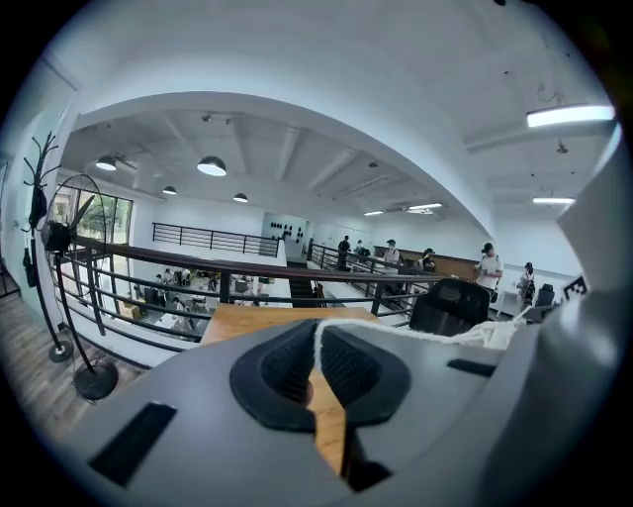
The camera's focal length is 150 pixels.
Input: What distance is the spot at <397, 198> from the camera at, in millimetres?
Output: 5219 mm
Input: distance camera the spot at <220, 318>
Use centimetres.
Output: 62.1 cm
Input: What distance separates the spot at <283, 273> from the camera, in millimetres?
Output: 981 mm
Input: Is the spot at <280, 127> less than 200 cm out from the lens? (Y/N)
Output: N
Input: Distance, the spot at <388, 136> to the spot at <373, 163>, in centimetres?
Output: 168.4 cm
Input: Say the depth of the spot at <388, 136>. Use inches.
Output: 43.6 in
